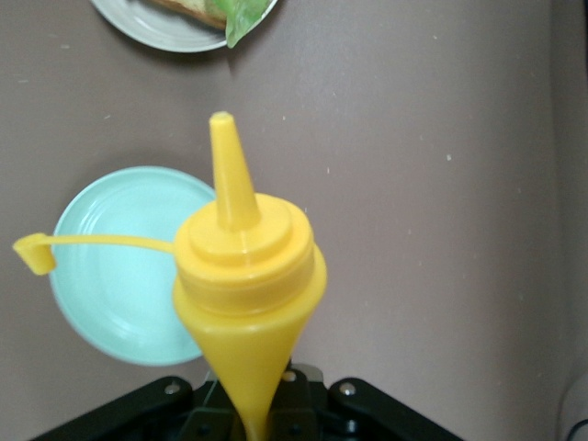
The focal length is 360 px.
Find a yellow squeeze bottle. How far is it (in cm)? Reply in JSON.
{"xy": [250, 285], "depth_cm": 8.3}
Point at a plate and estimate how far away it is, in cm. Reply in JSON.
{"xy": [111, 288], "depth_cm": 37.0}
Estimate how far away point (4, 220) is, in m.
0.364
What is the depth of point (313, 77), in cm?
35.3
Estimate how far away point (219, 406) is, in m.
0.101
